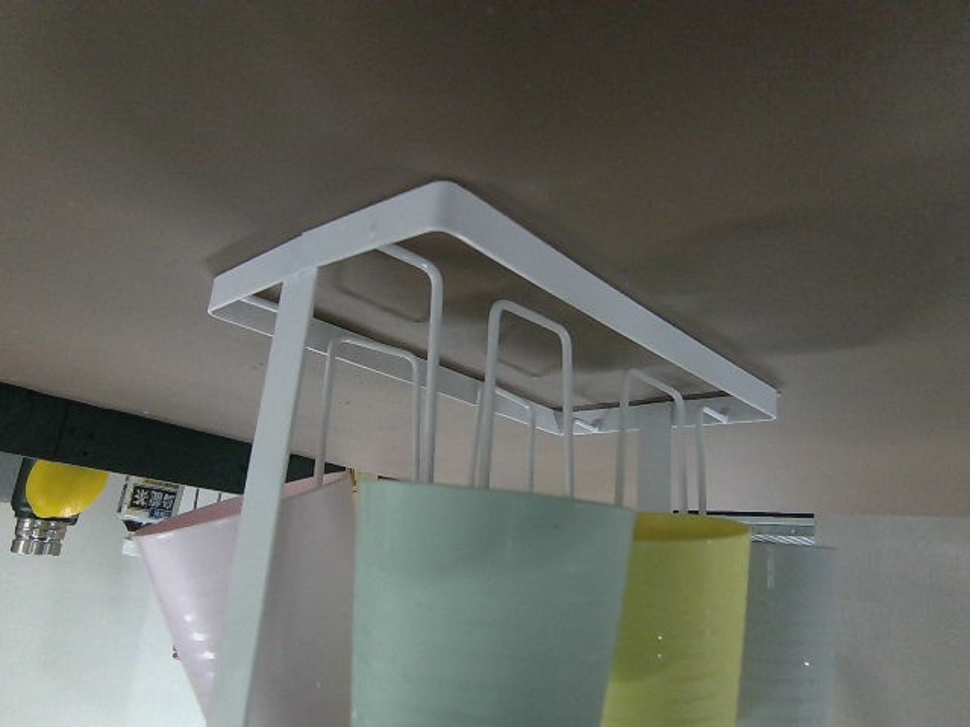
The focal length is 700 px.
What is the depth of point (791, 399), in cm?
35.1
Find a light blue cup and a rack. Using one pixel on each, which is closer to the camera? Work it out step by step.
Light blue cup: at (490, 589), depth ≈ 15.3 cm
Rack: at (446, 208), depth ≈ 18.3 cm
Depths: 15.3 < 18.3
Answer: light blue cup
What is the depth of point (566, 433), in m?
0.257
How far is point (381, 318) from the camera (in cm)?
29.6
